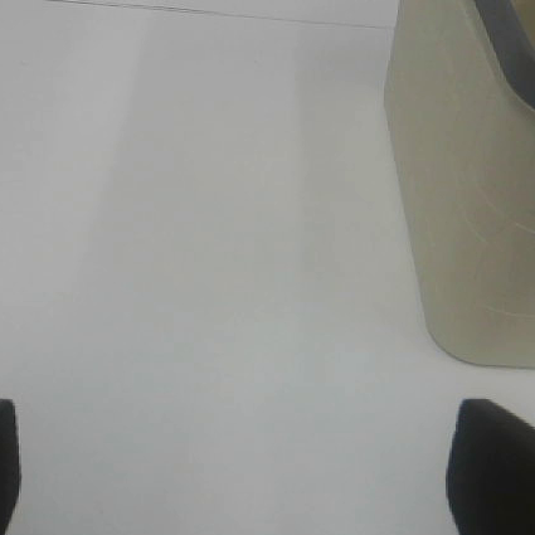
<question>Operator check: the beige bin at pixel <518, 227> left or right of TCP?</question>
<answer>right</answer>
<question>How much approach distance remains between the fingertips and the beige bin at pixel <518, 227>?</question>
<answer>about 7.5 inches</answer>
